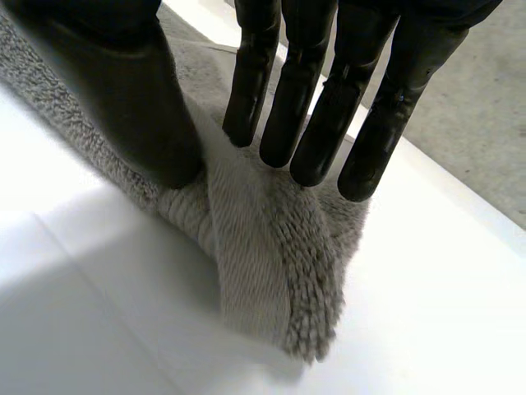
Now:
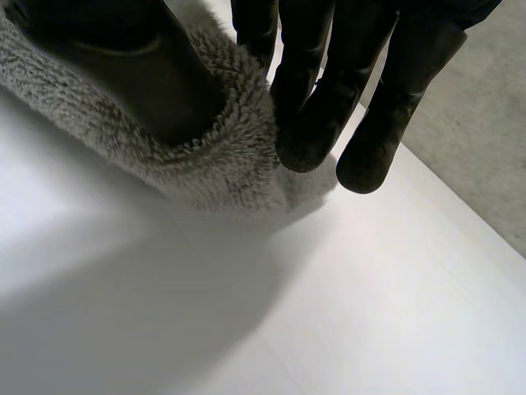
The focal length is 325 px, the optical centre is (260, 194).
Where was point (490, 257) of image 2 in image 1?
[498, 236]
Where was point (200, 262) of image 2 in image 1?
[81, 273]
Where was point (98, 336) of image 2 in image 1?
out of view
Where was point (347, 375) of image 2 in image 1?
out of view
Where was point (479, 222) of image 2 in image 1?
[479, 201]
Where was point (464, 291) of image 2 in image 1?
[479, 279]
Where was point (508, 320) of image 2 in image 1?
out of view
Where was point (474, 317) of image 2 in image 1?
[497, 309]
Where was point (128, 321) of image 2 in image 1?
out of view
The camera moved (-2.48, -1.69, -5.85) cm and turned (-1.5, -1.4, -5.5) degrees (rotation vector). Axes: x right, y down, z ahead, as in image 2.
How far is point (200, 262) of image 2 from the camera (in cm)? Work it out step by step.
In image 1: (81, 273)
Lens distortion: small
Corrected for the turn = (81, 273) rotated by (1.5, 1.4, 5.5) degrees = (86, 246)
Parallax in x = 86 - 200 = -114 px
Pixels from centre = 86 - 260 = -174 px
Depth = (focal length × move right - pixels from centre × move ahead) / parallax = (325 × (-2.48) - (-174) × (-5.85)) / (-114) = (-806 - 1017.9) / (-114) = -1823.9 / (-114) = 16.0 cm
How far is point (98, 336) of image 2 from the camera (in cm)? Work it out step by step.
In image 1: out of view, so can't triangulate
Depth by eye ≈ 11.7 cm
